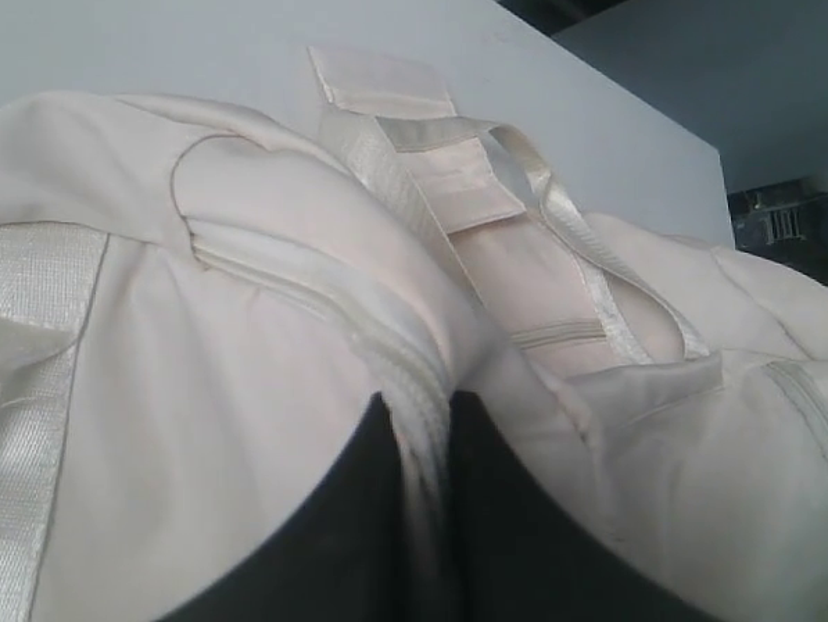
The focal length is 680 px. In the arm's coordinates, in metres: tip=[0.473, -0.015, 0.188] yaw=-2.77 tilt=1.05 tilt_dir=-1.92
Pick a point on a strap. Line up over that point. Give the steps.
Strap: at (35, 274)
Spot straight below the gripper: (65, 470)
Error right in the image ≈ -0.016 m
Error up in the image ≈ 0.060 m
Image right, in the arm's axes = (cos(yaw), sin(yaw)) = (cos(-2.77), sin(-2.77)) = (-0.932, -0.363)
Image up, in the arm's axes = (-sin(yaw), cos(yaw)) = (0.363, -0.932)
Move = error right × image right + error up × image up = -0.016 × (-0.932, -0.363) + 0.060 × (0.363, -0.932) = (0.037, -0.050) m
New position = tip + move = (0.473, -0.015) + (0.037, -0.050) = (0.510, -0.065) m
Length of the move = √(0.037² + (-0.050)²) = 0.062 m
Lined up to begin with (within 0.02 m)? 0.062 ≥ 0.02, so no
